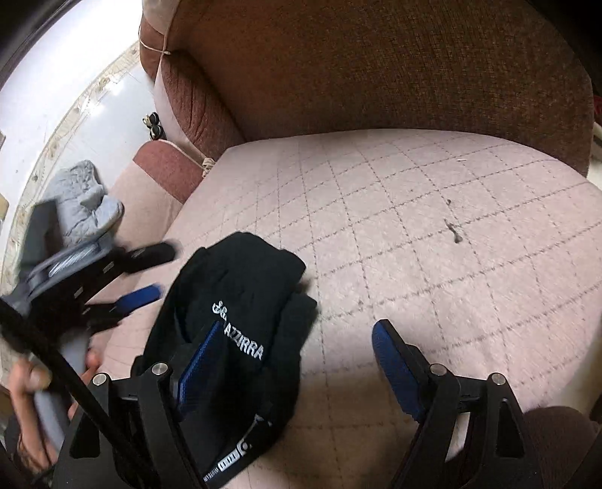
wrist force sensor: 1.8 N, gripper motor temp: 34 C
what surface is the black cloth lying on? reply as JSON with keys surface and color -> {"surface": "quilted sofa seat", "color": "pale pink"}
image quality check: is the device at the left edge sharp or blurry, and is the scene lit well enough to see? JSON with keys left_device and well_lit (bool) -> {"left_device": "blurry", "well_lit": true}
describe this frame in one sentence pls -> A folded black fabric item with white lettering rests on a pale pink quilted sofa with a brown backrest, with gripper jaws in the foreground and another gripper-like device and part of a hand at the left.
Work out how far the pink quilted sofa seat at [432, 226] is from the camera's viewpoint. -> Roughly 0.129 m.
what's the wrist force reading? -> 1.8 N
